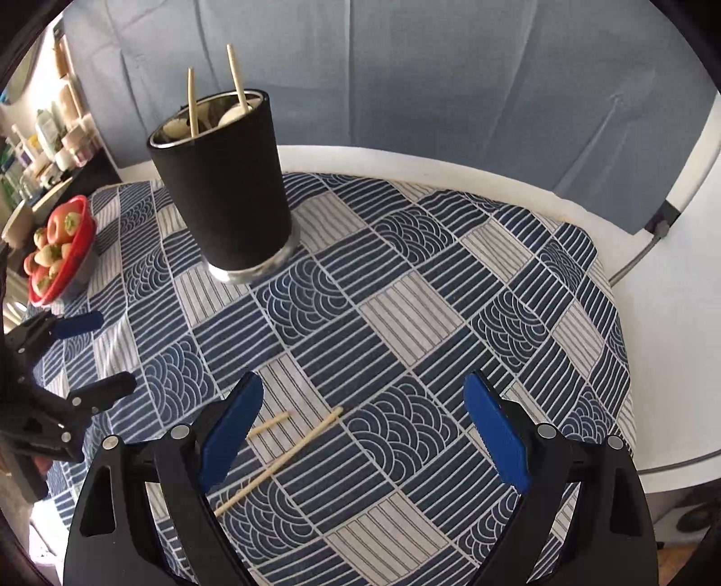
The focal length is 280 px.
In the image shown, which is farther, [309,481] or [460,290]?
[460,290]

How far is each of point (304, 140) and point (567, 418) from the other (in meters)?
0.50

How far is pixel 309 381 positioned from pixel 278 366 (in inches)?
1.23

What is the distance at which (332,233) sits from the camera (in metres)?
0.30

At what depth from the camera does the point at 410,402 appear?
0.712 feet

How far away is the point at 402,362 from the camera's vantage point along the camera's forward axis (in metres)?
0.23

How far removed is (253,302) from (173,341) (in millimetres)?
96

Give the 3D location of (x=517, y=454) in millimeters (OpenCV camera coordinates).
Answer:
(45, 44, 61)

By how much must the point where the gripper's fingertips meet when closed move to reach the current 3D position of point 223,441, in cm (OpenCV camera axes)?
(-4.4, 0.8, -5.8)

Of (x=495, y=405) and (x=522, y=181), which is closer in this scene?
(x=495, y=405)

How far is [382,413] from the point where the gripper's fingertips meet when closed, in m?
0.10

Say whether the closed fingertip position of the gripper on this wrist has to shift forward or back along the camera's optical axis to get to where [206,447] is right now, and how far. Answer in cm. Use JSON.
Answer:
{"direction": "back", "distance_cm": 6.7}

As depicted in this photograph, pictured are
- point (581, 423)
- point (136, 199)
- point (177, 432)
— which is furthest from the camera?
point (136, 199)

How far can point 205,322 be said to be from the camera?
244mm

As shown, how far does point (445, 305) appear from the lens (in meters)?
0.26

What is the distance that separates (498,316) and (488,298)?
22 mm

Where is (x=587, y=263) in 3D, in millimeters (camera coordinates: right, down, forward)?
(334, -53, 302)

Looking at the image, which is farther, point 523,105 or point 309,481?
point 523,105

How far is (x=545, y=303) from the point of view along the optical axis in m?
0.27

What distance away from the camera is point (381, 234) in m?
0.30

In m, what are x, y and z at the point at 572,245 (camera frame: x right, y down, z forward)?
(0.313, -0.079, 0.312)

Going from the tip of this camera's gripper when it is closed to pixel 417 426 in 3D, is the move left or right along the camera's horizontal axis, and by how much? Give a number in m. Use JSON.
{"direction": "right", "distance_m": 0.046}

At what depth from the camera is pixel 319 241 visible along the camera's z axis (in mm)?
294

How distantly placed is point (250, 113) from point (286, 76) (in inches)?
8.25

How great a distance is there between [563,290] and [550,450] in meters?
0.30

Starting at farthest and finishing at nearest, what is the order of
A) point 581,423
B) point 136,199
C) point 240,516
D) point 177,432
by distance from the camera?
point 136,199, point 581,423, point 240,516, point 177,432

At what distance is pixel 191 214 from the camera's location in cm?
19.3
